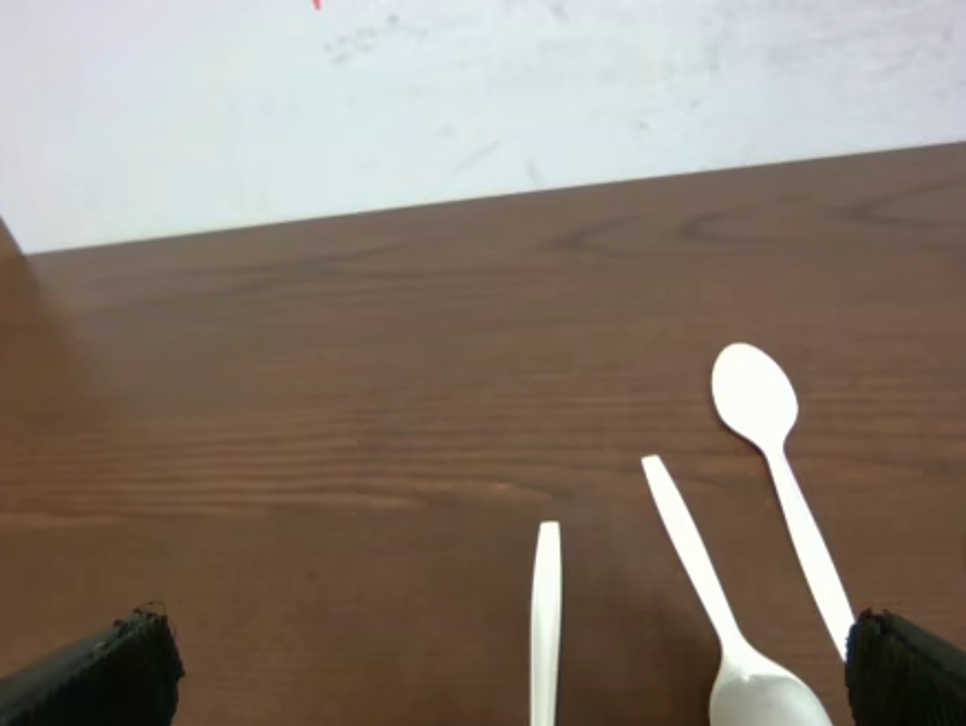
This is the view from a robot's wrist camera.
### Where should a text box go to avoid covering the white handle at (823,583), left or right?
left

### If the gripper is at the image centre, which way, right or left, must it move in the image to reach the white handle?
right

